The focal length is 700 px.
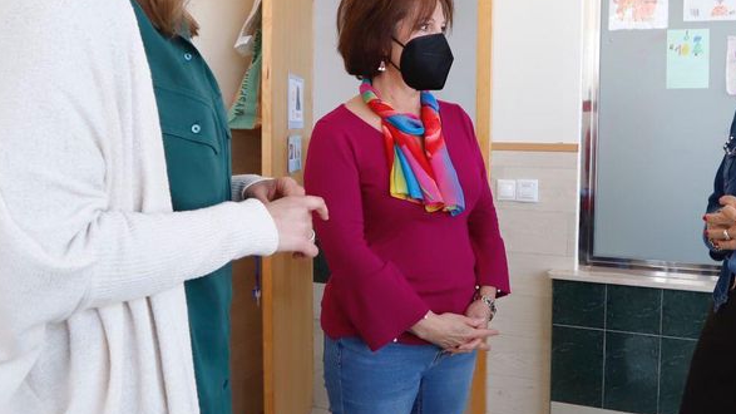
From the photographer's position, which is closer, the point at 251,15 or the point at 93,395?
the point at 93,395

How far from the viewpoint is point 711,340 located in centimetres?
130

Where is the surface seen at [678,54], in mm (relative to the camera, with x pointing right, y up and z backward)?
(1114, 545, -2333)

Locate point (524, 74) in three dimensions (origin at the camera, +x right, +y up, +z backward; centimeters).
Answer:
(61, 51, -262)

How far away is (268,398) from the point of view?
2.49 m

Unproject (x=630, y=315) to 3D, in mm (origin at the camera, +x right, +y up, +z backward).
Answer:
(939, -388, -2398)

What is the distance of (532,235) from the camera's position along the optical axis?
266cm

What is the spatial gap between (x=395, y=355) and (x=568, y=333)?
4.24ft

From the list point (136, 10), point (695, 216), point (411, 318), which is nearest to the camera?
point (136, 10)

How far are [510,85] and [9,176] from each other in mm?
2195

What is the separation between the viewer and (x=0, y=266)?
0.70 metres

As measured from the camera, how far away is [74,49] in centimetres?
72

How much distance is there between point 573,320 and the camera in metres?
2.52

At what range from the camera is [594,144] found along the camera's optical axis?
252 cm

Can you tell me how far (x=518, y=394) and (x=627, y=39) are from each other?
1429 mm

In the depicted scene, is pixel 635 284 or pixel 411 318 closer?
pixel 411 318

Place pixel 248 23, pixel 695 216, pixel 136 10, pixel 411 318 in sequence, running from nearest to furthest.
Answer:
pixel 136 10
pixel 411 318
pixel 695 216
pixel 248 23

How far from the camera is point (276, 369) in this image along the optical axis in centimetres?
251

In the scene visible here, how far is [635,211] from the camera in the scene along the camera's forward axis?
8.10 feet

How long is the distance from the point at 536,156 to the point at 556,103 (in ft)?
0.71

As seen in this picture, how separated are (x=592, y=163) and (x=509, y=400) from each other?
0.99 meters

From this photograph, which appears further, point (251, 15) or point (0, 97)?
point (251, 15)

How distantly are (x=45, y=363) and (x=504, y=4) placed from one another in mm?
2252
